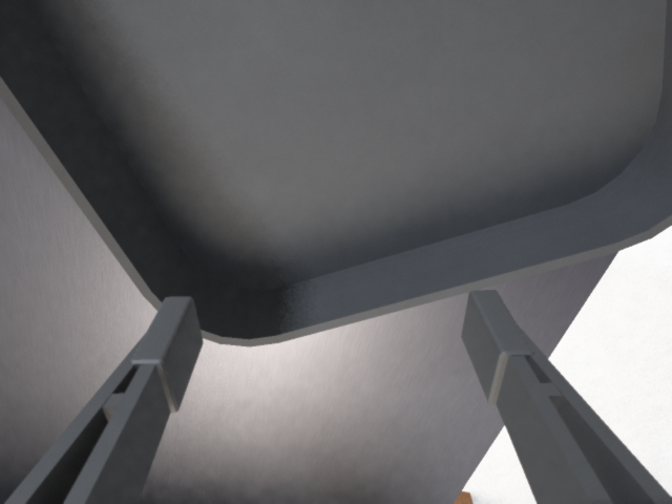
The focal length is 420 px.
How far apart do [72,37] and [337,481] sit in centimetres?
38.0

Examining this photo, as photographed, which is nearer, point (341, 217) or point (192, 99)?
point (192, 99)

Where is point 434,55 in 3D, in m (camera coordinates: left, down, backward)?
(-0.047, -0.093, -0.198)

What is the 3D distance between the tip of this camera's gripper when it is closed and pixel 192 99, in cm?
16.0

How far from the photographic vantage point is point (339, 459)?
1.191 feet

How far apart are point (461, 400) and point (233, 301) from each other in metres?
0.195

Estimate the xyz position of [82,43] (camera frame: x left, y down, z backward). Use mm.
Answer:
(118, -97, -195)

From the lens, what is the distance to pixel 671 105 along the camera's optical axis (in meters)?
0.202

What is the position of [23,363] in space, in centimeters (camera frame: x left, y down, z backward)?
(22.6, 8.1, -30.3)

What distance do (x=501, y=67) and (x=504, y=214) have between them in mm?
80

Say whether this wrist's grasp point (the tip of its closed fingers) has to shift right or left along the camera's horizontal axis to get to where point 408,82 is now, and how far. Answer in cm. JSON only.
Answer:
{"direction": "right", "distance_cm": 3.7}

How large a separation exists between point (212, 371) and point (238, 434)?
0.241 feet

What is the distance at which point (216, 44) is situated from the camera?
19.5cm

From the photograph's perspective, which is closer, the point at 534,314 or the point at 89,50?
the point at 89,50

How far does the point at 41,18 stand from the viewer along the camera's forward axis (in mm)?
190

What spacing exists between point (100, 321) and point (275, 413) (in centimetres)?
14.6

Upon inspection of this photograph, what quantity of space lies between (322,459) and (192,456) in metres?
0.112

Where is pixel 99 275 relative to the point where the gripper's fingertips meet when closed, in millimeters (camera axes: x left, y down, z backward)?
(149, 0, -168)

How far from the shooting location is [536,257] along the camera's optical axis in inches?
8.22

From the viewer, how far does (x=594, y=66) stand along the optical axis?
7.92 inches

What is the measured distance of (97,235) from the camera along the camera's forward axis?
0.250 metres

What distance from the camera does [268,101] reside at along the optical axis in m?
0.208

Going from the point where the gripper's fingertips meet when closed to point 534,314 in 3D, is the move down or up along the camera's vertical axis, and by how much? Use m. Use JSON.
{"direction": "down", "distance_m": 0.027}

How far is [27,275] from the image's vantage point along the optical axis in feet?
0.867
